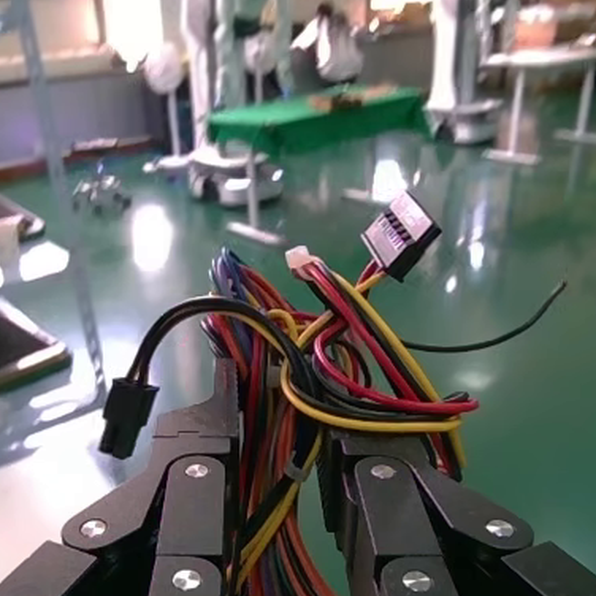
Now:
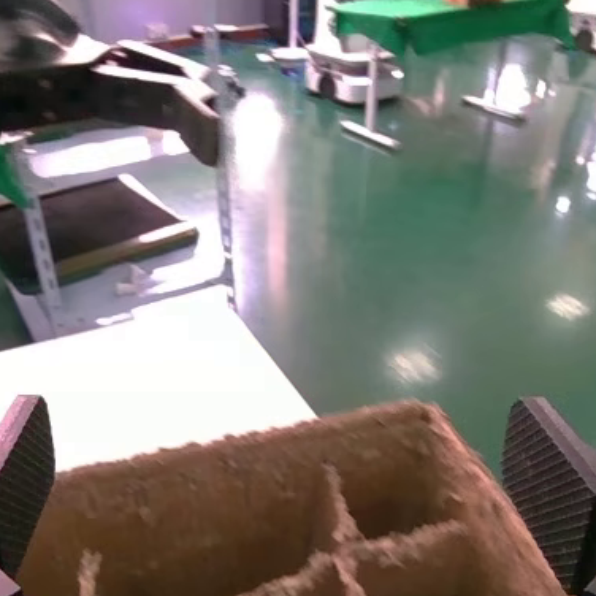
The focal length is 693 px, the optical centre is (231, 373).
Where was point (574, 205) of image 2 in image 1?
[461, 283]
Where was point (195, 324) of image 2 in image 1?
[39, 478]
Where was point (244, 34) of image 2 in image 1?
[130, 146]
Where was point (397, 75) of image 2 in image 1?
[275, 176]
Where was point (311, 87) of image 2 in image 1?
[195, 194]
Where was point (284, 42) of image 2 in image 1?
[169, 151]
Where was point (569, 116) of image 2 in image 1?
[444, 202]
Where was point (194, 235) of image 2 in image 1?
[66, 359]
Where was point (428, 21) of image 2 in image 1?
[296, 126]
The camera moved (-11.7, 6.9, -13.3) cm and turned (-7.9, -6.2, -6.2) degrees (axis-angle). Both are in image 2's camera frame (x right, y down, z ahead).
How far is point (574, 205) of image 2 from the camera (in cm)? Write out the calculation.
Same point in image 1: (461, 283)
Lens distortion: small
Corrected for the turn = (461, 283) rotated by (7.9, 6.2, 6.2) degrees = (570, 209)
Disparity in x = 570 - 574 = -4 px, too small to triangulate
Depth ≈ 332.6 cm
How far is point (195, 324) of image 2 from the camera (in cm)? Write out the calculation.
Same point in image 1: (39, 478)
Lens distortion: small
Corrected for the turn = (39, 478) rotated by (7.9, 6.2, 6.2) degrees = (114, 364)
Disparity in x = 114 - 195 = -81 px
Pixels from centre = 114 - 231 = -117 px
Depth = (focal length · move right - pixels from centre · move ahead) / disparity = (693 · (-11.7) - (-117) · (-13.3)) / (-81) = (-8108.1 - 1556.1) / (-81) = -9664.2 / (-81) = 119.3 cm
